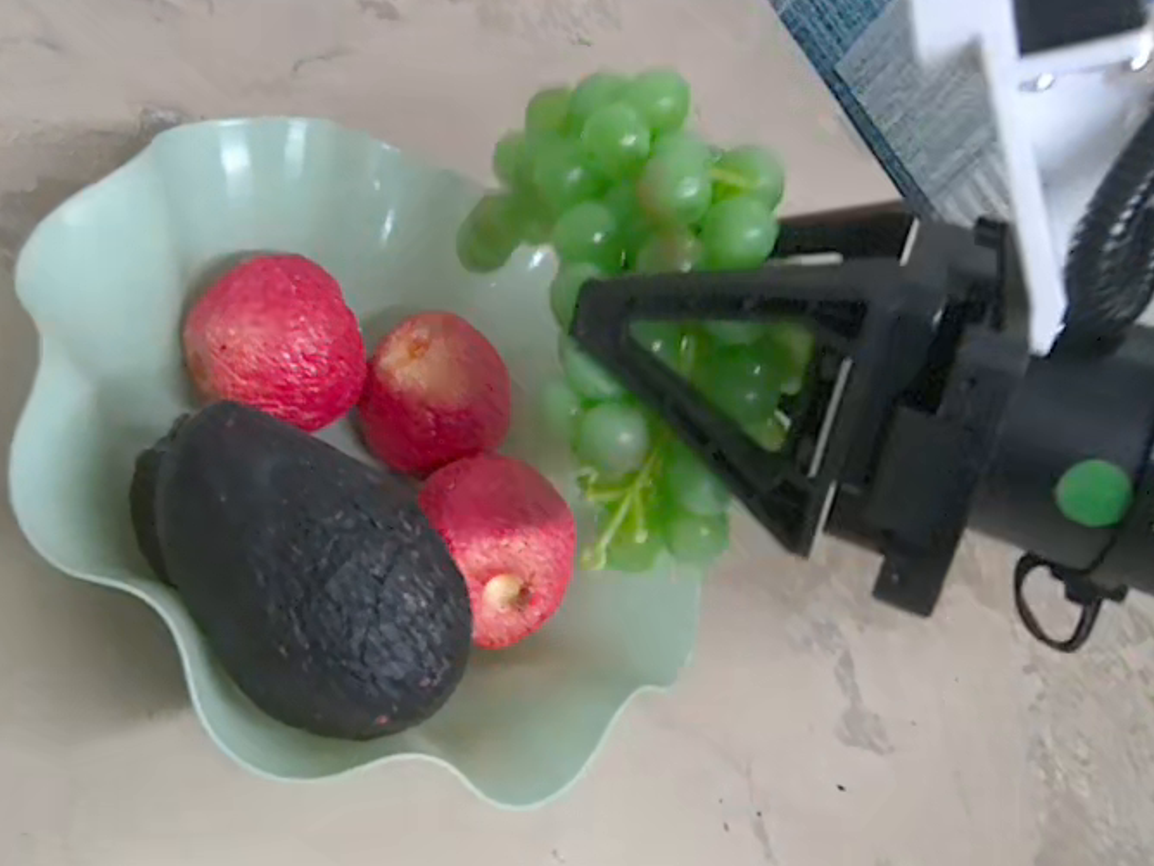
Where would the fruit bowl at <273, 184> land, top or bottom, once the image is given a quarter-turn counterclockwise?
bottom
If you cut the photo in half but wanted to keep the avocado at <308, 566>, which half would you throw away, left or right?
right
